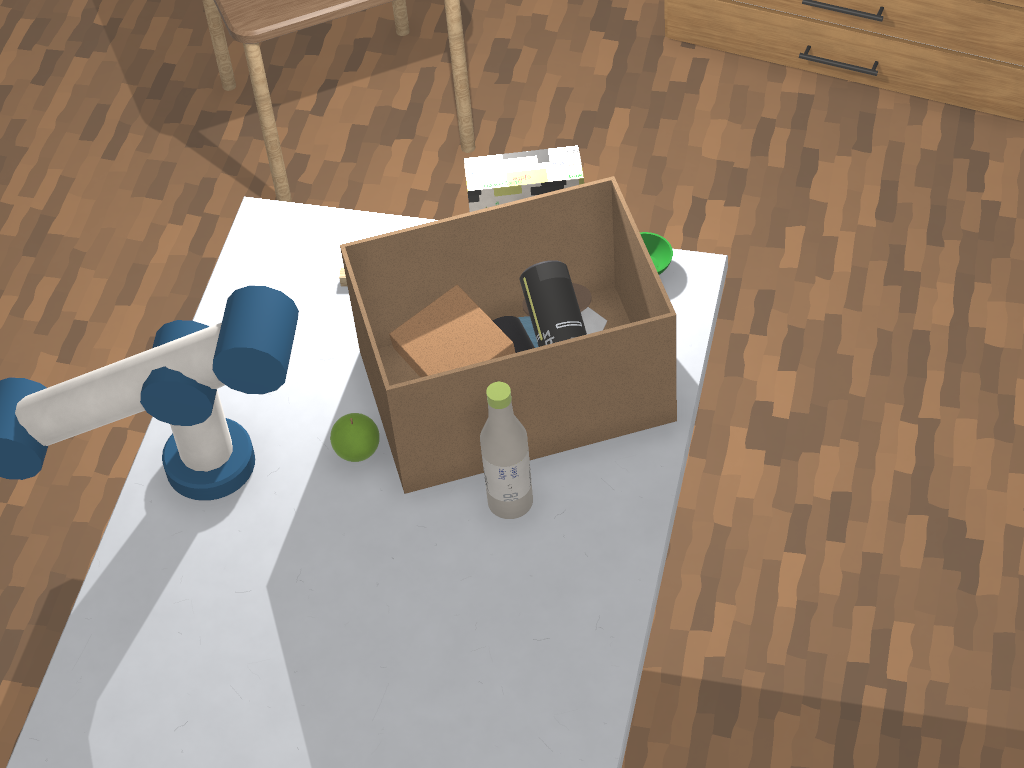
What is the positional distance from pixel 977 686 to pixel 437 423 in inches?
43.64

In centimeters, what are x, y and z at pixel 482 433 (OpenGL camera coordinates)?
(-3.7, -6.2, -259.5)

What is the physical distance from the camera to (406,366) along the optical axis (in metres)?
2.86

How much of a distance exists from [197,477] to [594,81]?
1.72 meters

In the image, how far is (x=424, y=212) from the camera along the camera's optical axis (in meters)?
3.96

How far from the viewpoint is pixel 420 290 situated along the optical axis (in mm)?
2820

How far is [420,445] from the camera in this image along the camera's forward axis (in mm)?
2660

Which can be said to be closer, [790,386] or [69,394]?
[69,394]

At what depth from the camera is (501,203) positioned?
2795mm

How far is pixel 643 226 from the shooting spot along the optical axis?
3.90 m

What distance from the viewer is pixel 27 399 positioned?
8.787 feet

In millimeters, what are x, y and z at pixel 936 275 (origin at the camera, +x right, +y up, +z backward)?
(779, 199, -3778)

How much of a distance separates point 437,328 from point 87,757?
0.70 m

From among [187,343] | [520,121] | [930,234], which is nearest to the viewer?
[187,343]

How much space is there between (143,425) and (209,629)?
1120 millimetres

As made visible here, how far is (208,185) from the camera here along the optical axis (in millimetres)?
4044
